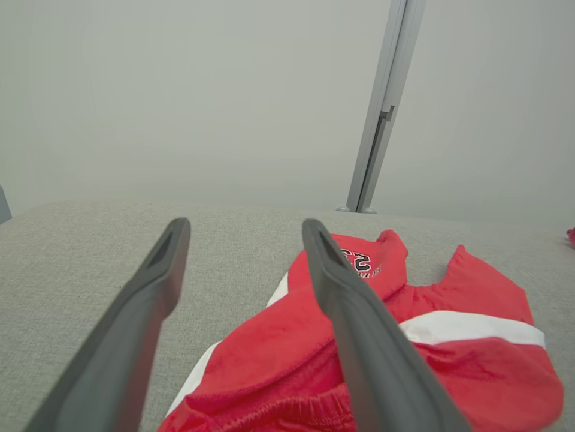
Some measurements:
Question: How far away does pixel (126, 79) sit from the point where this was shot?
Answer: ~60.9 centimetres

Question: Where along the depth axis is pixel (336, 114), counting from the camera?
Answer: ~67.9 centimetres

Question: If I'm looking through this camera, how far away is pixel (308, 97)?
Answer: ~65.7 centimetres

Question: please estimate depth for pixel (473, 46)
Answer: ~63.4 centimetres

